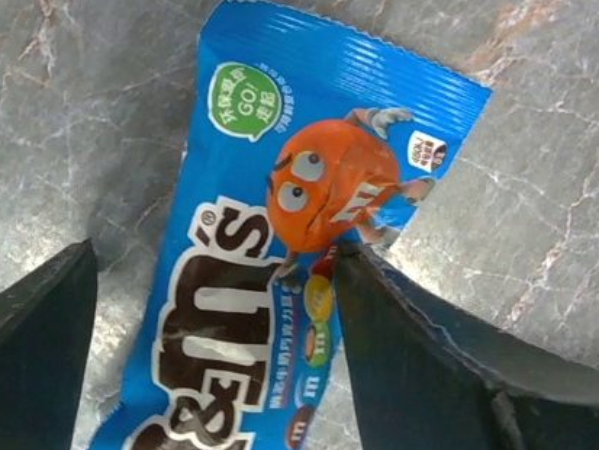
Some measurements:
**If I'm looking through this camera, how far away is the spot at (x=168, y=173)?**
146 mm.

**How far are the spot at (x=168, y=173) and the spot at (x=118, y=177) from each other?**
Estimated: 12 mm.

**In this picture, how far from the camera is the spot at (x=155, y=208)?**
Roughly 149 mm from the viewpoint.

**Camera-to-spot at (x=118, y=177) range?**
Its depth is about 145 mm.

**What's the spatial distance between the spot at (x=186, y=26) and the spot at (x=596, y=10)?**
Close to 92 mm.

